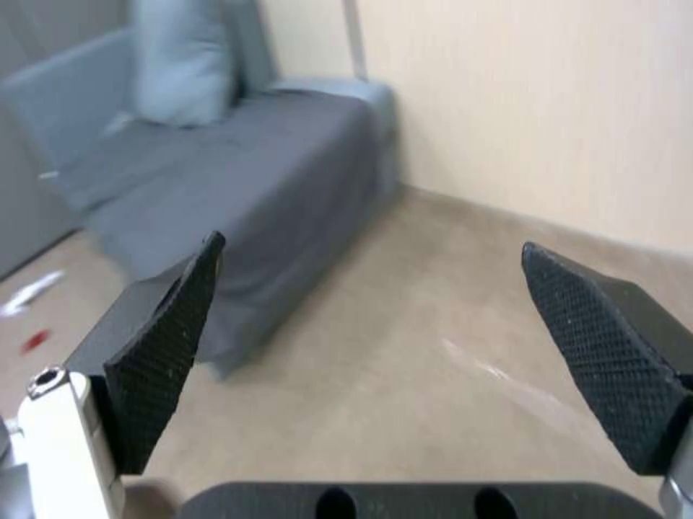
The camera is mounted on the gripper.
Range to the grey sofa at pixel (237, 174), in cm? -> 90.0cm
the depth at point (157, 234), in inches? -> 30.9in
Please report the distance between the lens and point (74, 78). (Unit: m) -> 1.497m
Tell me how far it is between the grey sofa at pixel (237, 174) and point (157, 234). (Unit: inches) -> 8.7in
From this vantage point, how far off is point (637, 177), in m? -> 0.788m
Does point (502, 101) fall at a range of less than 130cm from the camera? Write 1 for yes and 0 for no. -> 1
